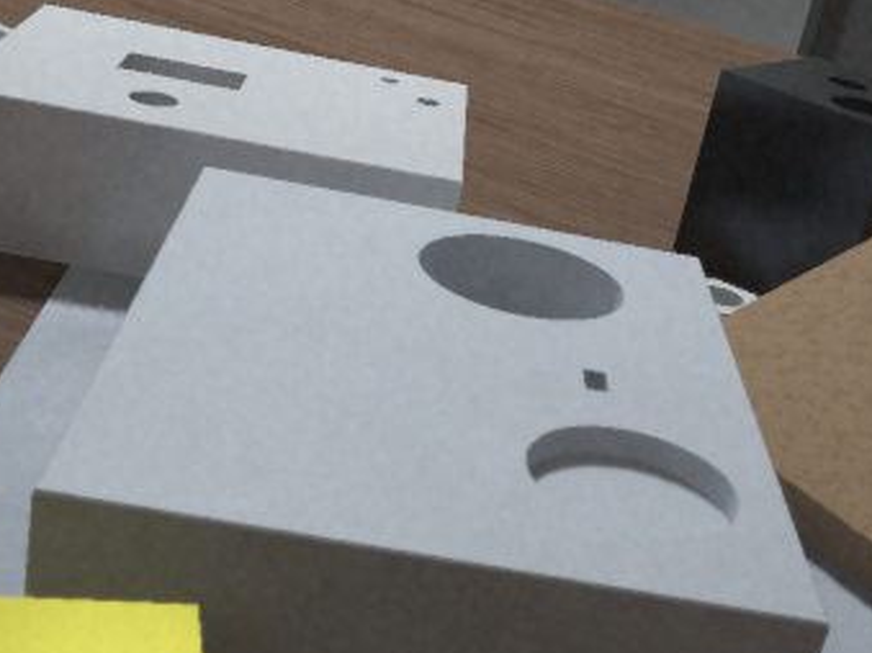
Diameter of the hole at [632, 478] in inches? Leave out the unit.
1.5

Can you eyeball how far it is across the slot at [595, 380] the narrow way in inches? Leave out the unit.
0.2

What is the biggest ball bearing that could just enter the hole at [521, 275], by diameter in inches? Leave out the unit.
1.9

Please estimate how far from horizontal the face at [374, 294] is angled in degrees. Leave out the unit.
0

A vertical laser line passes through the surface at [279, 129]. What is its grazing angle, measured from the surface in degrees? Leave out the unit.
90

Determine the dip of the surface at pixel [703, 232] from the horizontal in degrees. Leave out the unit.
90

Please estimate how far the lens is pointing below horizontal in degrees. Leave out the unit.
23

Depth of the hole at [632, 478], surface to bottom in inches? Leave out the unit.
0.2

